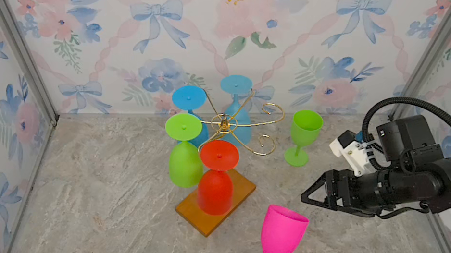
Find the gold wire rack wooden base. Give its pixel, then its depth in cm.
(230, 121), 78.3 cm
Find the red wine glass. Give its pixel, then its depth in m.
(217, 157), 0.693 m
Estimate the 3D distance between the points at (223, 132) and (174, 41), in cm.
40.6
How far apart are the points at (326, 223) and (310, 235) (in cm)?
5.9
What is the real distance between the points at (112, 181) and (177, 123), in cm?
42.2
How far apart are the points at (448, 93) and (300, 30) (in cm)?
46.5
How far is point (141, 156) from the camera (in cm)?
113.3
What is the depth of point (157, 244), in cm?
94.4
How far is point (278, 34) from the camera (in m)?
1.039
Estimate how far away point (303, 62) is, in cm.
111.5
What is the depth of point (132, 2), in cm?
95.7
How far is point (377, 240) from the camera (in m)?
0.951
